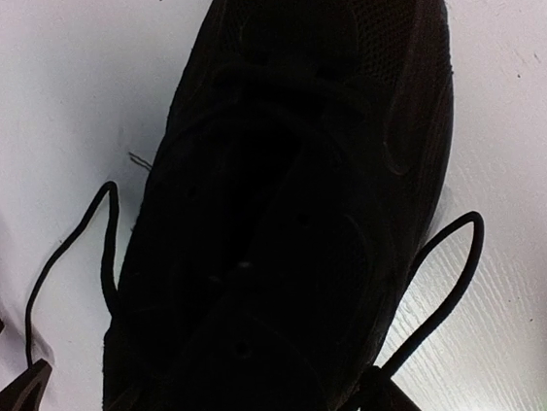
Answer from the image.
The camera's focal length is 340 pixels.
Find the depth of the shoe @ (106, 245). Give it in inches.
The shoe @ (106, 245) sits about 6.7 inches away.

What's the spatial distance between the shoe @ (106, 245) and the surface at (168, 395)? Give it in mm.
Somewhere around 119 millimetres.

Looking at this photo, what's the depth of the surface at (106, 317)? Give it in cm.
Around 17.8 centimetres.

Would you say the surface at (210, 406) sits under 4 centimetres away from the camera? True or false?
False

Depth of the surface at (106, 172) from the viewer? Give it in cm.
16.5 centimetres.

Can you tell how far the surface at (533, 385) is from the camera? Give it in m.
0.144 metres or so.

